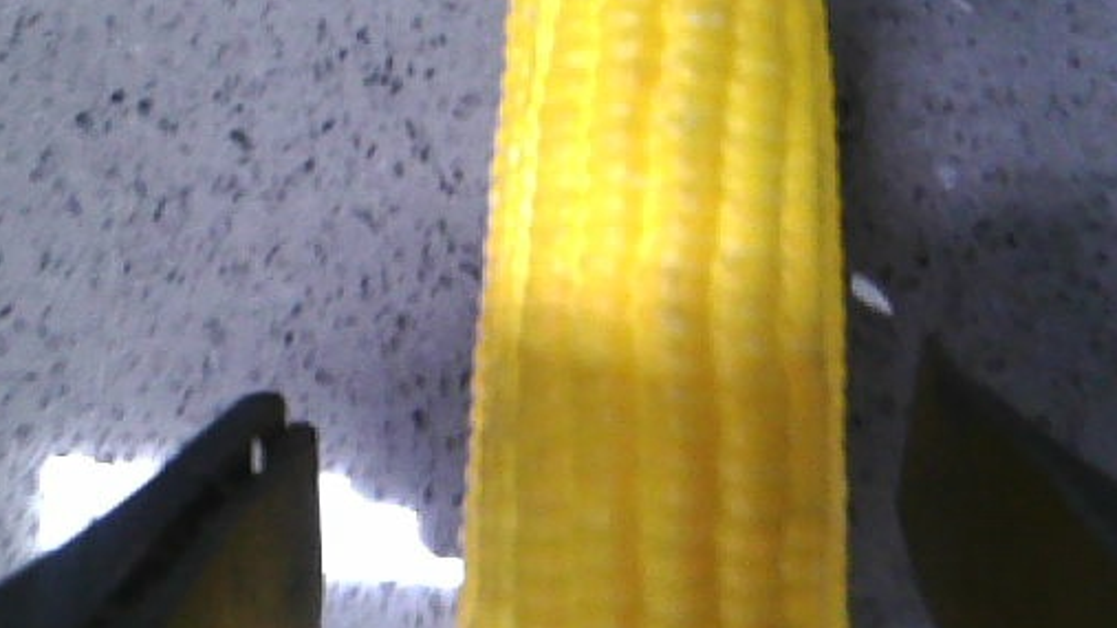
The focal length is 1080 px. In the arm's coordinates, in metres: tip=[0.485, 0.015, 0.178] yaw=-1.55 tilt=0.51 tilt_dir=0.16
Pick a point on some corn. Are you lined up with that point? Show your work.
Corn: pixel (657, 527)
Spot straight below the gripper: (619, 450)
Gap right in the image: about 0.004 m
Gap up in the image: about -0.009 m
Image right, in the arm's axes = (cos(yaw), sin(yaw)) = (cos(-1.55), sin(-1.55)) = (0.021, -1.000)
Image up, in the arm's axes = (-sin(yaw), cos(yaw)) = (1.000, 0.021)
Move = gap right * image right + gap up * image up = 0.004 * (0.021, -1.000) + (-0.009) * (1.000, 0.021) = (-0.009, -0.004) m
Goal = tip + move = (0.485, 0.015) + (-0.009, -0.004) = (0.476, 0.011) m
Length of the move = sqrt((-0.009)^2 + (-0.004)^2) = 0.010 m
Lined up (within 0.02 m)? 0.010 < 0.02, so yes
